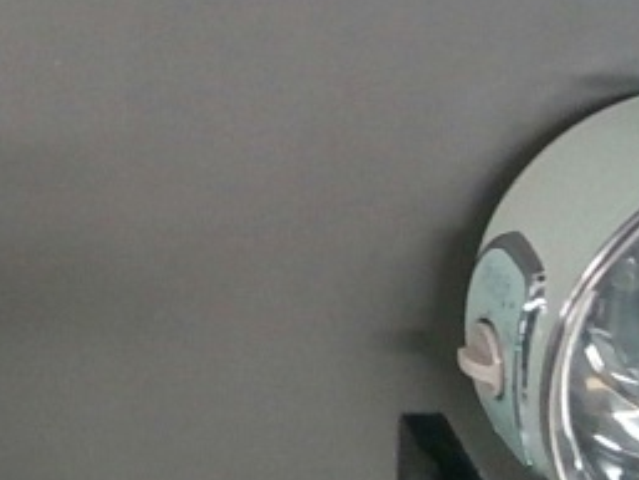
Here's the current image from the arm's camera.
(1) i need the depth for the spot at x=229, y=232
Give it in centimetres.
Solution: I'd estimate 58.1cm.
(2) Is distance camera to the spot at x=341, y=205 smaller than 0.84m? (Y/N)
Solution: Y.
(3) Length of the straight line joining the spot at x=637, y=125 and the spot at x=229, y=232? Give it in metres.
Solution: About 0.230m.
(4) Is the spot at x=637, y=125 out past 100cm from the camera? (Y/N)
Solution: N.
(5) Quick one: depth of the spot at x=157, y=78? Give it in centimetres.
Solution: The spot at x=157, y=78 sits about 54.2cm away.
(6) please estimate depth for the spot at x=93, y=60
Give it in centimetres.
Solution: Maybe 53.4cm.
